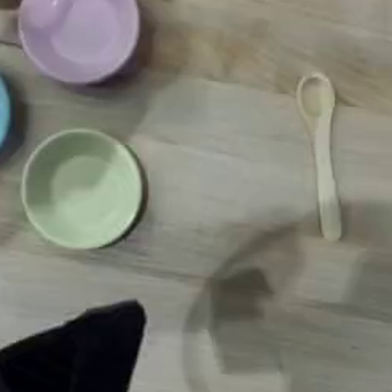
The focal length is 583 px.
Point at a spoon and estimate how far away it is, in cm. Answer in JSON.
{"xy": [320, 152], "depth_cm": 38.4}
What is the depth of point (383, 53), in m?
0.383
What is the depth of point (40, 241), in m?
0.396
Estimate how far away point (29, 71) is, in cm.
39.0
